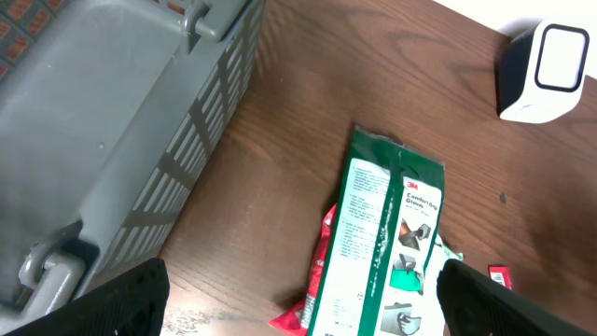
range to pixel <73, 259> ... 6.0 inches
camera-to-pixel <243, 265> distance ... 14.3 inches
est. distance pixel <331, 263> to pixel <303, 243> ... 2.3 inches
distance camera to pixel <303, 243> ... 15.0 inches
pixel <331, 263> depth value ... 13.0 inches
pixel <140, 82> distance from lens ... 15.1 inches
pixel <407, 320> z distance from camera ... 13.3 inches
